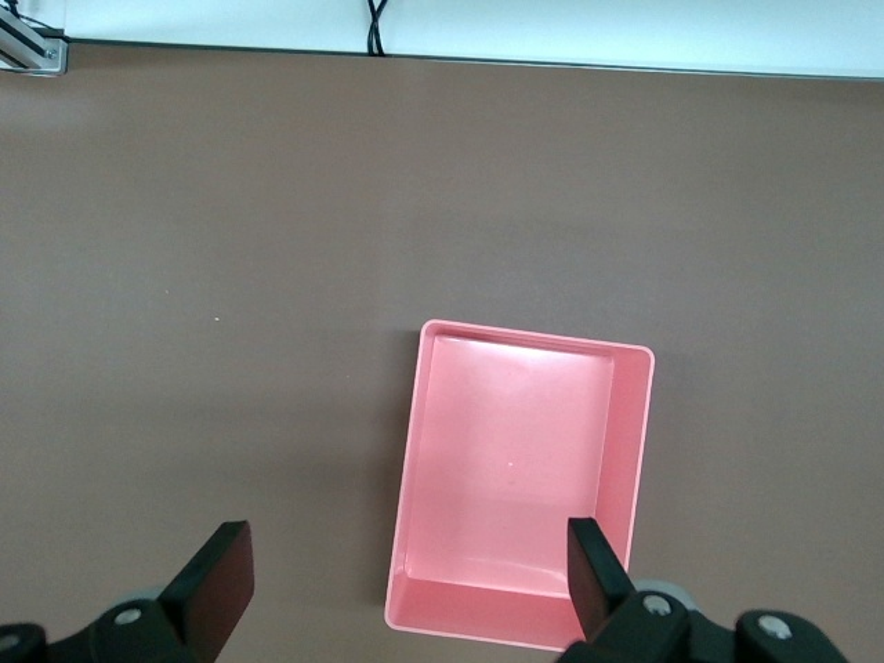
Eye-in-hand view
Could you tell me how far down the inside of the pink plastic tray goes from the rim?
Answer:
Approximately 87mm
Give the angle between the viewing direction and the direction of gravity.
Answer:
Approximately 2°
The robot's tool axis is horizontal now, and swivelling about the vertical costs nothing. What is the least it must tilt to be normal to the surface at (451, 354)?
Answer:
Approximately 90°
